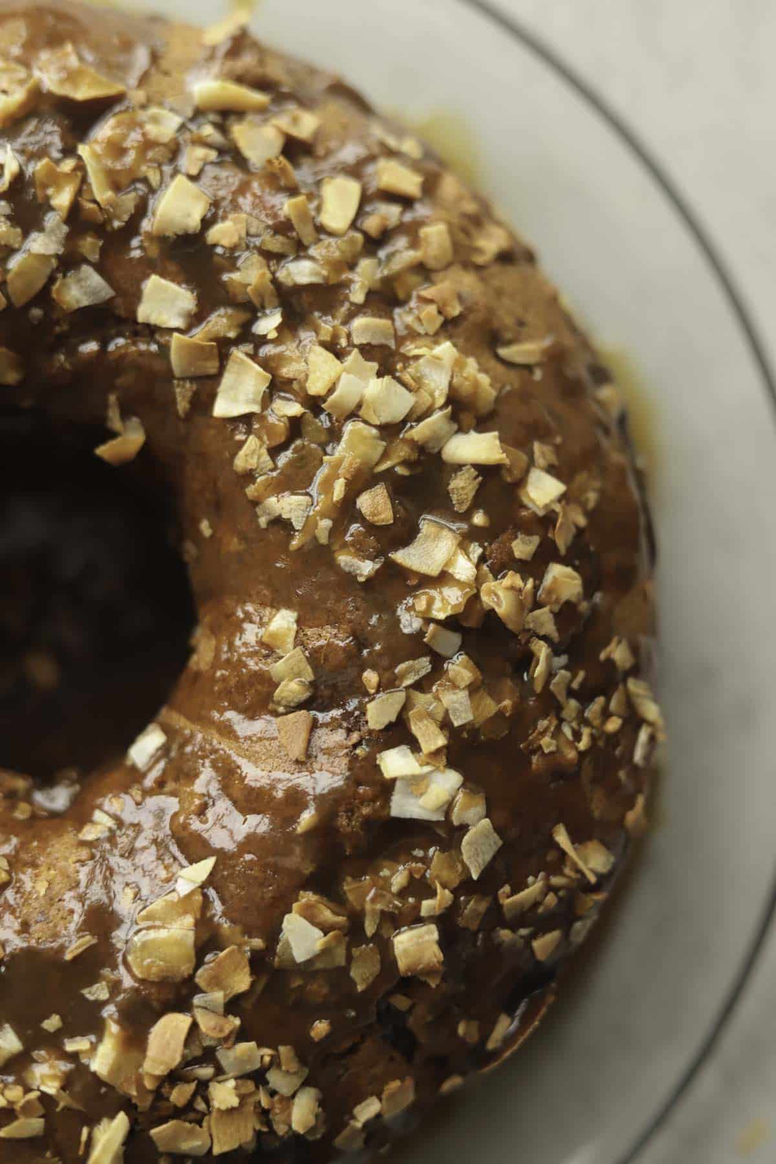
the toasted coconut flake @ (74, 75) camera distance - 28.6 cm
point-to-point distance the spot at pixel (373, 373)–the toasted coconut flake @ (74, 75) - 6.9 cm
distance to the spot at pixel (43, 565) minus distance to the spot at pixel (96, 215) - 8.2 cm
